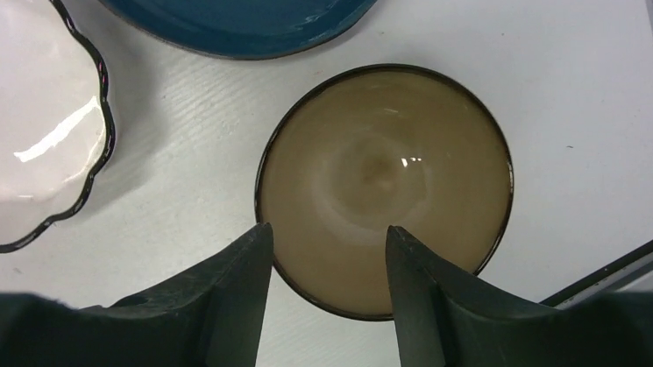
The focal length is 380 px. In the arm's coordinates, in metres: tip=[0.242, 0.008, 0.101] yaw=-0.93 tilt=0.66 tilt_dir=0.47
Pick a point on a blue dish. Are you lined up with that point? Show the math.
Blue dish: at (233, 17)
Spot straight below the gripper: (311, 188)
Error right in the image ~ -0.041 m
Error up in the image ~ 0.093 m
Image right, in the arm's axes = (cos(yaw), sin(yaw)) = (cos(-0.93), sin(-0.93)) = (0.598, -0.802)
Image up, in the arm's axes = (-sin(yaw), cos(yaw)) = (0.802, 0.598)
Move = error right * image right + error up * image up = -0.041 * (0.598, -0.802) + 0.093 * (0.802, 0.598) = (0.050, 0.088) m
Target = tip + move = (0.242, 0.008) + (0.050, 0.088) = (0.292, 0.096) m
Length of the move = sqrt(0.050**2 + 0.088**2) = 0.101 m
Lined up (within 0.02 m)? 0.101 >= 0.02, so no
